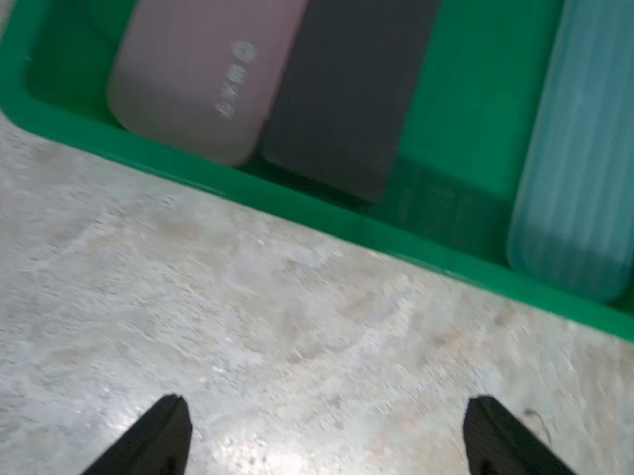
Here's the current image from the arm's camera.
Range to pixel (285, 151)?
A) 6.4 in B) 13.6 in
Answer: A
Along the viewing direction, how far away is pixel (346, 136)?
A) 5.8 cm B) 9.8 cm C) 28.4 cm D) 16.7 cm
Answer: D
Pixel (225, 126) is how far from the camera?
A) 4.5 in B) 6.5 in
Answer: B
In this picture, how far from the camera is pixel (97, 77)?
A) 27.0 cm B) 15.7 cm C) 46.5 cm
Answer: B
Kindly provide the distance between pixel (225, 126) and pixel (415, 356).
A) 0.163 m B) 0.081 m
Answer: A
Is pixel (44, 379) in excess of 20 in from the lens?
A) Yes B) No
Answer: B
